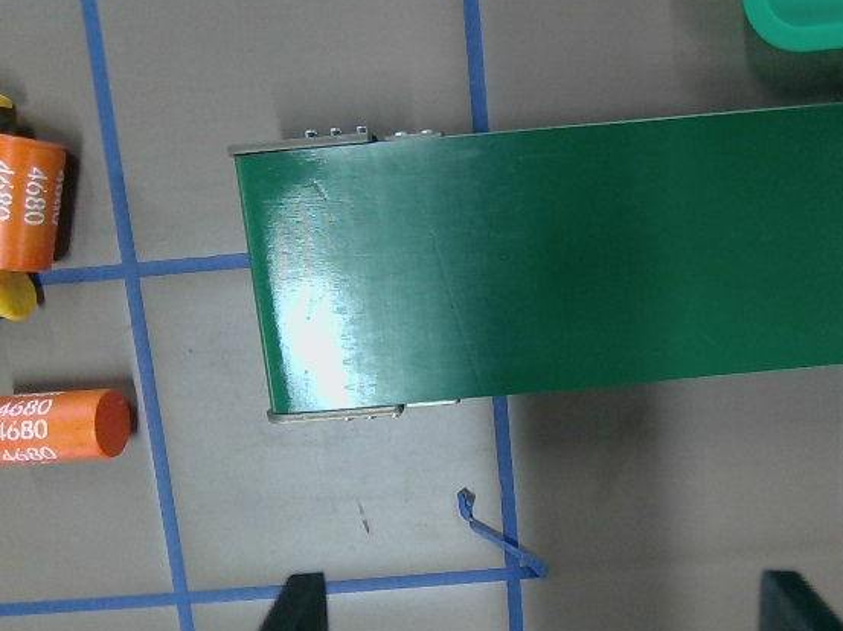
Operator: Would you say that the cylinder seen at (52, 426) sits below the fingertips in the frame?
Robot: No.
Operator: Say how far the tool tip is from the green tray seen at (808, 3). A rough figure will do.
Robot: Something like 17 inches.
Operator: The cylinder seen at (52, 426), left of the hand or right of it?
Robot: Pretty sure it's left.
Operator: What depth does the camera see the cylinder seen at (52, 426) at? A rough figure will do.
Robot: It's 18 inches away.
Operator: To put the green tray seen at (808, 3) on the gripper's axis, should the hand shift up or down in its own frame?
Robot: The gripper should go up.
